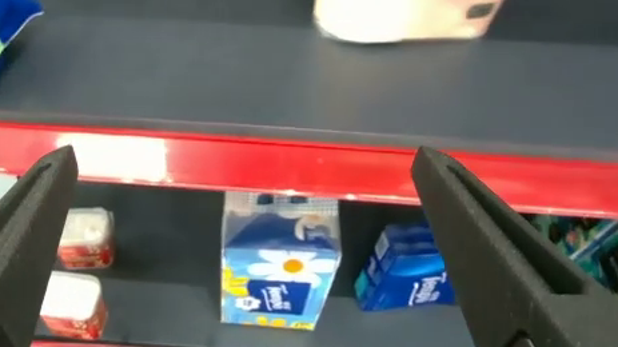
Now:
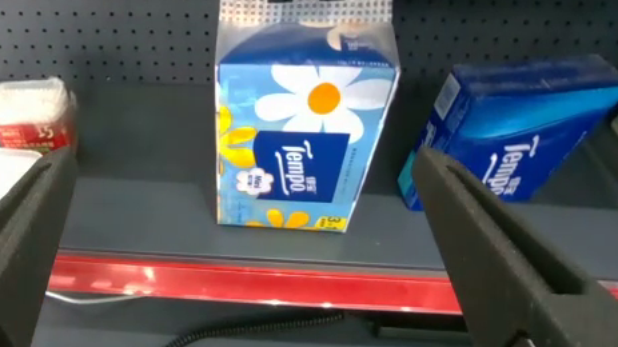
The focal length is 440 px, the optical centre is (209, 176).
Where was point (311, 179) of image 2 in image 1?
[286, 303]
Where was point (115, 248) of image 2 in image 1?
[147, 341]
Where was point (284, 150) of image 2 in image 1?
[268, 288]
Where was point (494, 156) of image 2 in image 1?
[416, 284]
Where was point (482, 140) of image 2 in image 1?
[406, 276]
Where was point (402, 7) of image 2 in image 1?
hidden
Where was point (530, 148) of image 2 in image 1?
[441, 278]
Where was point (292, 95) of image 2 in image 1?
[272, 264]
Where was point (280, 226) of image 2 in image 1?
[266, 325]
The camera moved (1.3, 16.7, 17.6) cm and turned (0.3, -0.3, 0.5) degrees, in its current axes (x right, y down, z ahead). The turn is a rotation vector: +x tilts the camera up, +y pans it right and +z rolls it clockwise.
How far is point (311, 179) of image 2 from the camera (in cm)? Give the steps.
Match in image 1: (286, 303)
Lens distortion: small
Corrected for the turn = (286, 303) rotated by (-0.3, 0.3, -0.5) degrees = (290, 305)
Parallax in y = 305 - 179 = 126 px
Pixels from centre = 305 - 176 = 129 px
Depth = (focal length · move down - pixels from centre · move ahead) / parallax = (440 · 16.7 - 129 · 17.6) / 126 = (7348 - 2270.4) / 126 = 5077.6 / 126 = 40.3 cm
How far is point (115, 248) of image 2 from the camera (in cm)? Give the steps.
Match in image 1: (147, 341)
Lens distortion: small
Corrected for the turn = (147, 341) rotated by (-0.3, 0.3, -0.5) degrees = (151, 344)
Parallax in y = 344 - 248 = 96 px
Pixels from centre = 344 - 176 = 168 px
Depth = (focal length · move down - pixels from centre · move ahead) / parallax = (440 · 16.7 - 168 · 17.6) / 96 = (7348 - 2956.8) / 96 = 4391.2 / 96 = 45.7 cm
